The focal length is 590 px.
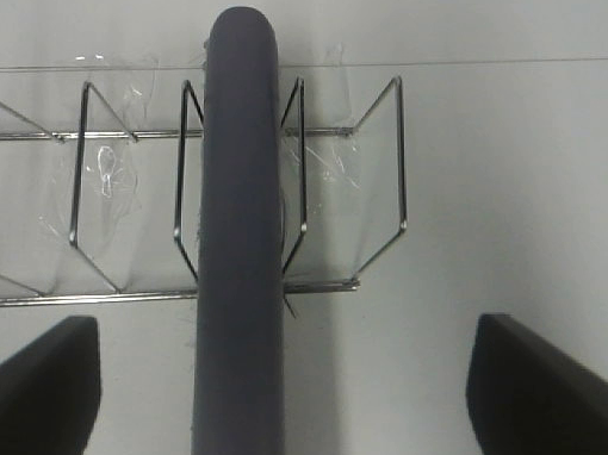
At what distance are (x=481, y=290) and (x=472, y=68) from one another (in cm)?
11.7

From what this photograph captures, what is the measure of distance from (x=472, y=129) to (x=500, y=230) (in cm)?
5.4

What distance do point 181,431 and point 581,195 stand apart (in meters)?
0.228

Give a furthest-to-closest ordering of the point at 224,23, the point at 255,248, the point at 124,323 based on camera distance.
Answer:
the point at 124,323, the point at 224,23, the point at 255,248

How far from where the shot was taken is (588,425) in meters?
0.083

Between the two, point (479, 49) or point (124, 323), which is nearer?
point (124, 323)

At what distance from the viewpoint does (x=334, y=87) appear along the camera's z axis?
309 millimetres

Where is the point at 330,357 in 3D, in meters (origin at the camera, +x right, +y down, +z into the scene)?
(0.013, 0.062, 0.286)

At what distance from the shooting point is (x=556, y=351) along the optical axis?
0.105 metres

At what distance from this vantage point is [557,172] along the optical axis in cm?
31.3

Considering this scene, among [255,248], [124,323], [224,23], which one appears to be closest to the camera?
[255,248]

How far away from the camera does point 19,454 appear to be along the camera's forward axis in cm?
8.6

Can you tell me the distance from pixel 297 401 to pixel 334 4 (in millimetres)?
204

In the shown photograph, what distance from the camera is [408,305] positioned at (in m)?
0.294

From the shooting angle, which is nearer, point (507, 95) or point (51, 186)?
point (51, 186)

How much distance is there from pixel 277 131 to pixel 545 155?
0.558ft

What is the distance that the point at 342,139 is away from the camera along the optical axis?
30.5 cm

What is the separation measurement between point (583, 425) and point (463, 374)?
21.5cm

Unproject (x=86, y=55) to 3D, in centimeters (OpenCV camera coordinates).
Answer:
(-11.1, -8.8, 29.9)

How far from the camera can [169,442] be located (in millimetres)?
273

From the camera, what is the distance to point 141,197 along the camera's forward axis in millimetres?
290

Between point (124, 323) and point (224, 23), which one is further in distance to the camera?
point (124, 323)

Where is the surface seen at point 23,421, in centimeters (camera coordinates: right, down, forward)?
(-4.1, 2.8, 8.7)
